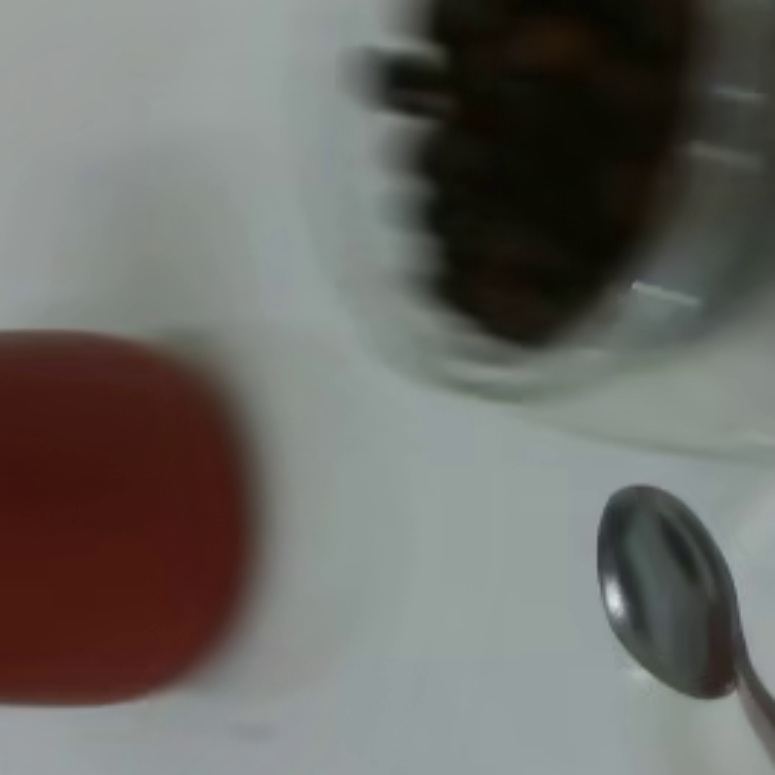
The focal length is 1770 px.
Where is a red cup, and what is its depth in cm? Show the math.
Pixel: (27, 534)
Opposite edges: (27, 333), (27, 700)
Apparent size = 700 - 333 = 367 px
Real size ≈ 8.5 cm
Distance = focal length · real size / apparent size = 1770 · 8.5 / 367 = 41.0 cm
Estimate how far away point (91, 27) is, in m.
0.48
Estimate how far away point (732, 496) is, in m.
0.31
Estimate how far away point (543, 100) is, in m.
0.24
